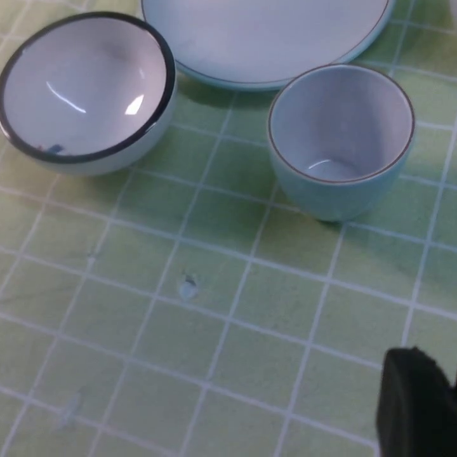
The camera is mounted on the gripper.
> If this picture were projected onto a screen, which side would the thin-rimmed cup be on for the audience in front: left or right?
right
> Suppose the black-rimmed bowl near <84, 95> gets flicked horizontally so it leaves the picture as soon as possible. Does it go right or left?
left
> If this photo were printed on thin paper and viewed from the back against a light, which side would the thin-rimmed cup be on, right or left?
left
